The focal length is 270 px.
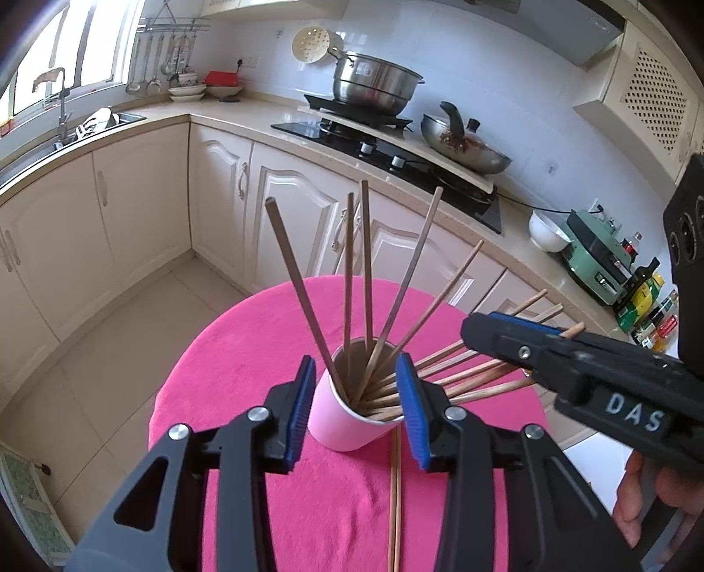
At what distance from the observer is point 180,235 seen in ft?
3.507

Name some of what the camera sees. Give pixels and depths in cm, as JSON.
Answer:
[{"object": "white bowl", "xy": [548, 231], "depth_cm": 59.6}, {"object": "pink cloth", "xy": [238, 352], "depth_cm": 29.1}, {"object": "pink cup", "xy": [341, 425], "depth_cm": 19.7}, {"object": "L-shaped counter", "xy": [229, 119], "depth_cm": 70.4}, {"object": "wok", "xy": [467, 145], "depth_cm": 58.7}, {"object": "steel pot", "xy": [374, 84], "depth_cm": 62.2}]

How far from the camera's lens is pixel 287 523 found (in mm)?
178

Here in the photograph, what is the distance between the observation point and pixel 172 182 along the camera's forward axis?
0.860 meters

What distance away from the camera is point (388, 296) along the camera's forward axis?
43.6cm

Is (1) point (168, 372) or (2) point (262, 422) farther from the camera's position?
(1) point (168, 372)

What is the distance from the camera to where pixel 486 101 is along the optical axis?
74.7 cm

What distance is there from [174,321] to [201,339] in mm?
902

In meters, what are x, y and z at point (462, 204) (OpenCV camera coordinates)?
(0.282, -0.234, 0.636)

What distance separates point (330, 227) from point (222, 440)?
71.6cm

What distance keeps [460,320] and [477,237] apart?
0.220 metres

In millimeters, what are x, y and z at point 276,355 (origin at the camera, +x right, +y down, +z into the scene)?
(-90, 71, 305)

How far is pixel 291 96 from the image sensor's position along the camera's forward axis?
1.086 m

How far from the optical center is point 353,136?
0.768m

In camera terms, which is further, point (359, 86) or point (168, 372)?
point (168, 372)

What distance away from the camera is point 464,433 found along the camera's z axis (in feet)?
0.221

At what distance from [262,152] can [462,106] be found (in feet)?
2.519

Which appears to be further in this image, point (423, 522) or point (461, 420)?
point (423, 522)
